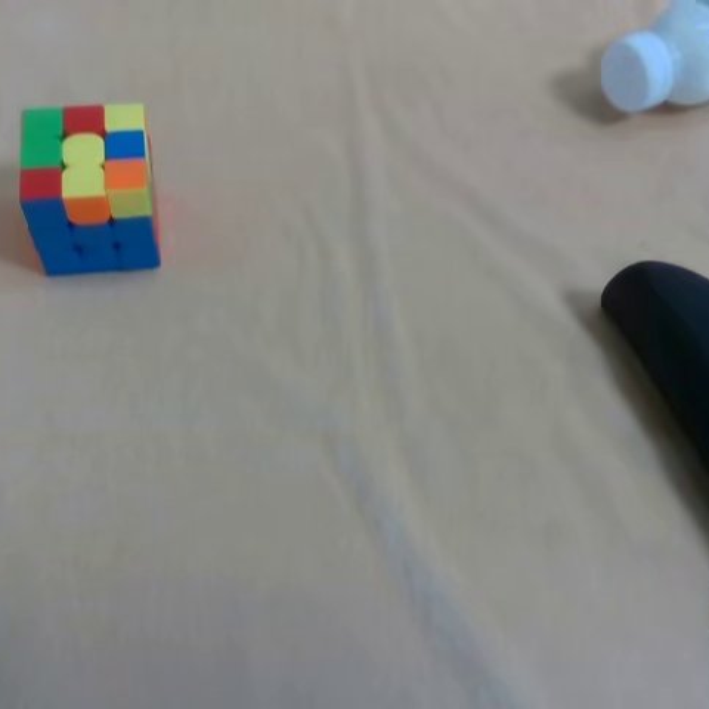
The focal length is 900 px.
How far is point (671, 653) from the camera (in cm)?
36.2
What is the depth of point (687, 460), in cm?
40.8
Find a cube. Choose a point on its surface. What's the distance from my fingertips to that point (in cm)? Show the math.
Where the fingertips would meet: pixel (349, 565), depth ≈ 12.0 cm
Cube: pixel (86, 180), depth ≈ 40.5 cm
Ahead = object depth - fingertip depth = 40.5 - 12.0 = 28.5 cm
Right of the fingertips ≈ -10.9 cm
Down from the fingertips ≈ -10.6 cm
Straight-line distance = √(ahead² + right² + down²) = √(28.5² + (-10.9)² + (-10.6)²) = 32.3 cm
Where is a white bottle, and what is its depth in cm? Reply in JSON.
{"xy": [706, 50], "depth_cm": 49.6}
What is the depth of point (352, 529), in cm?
38.3
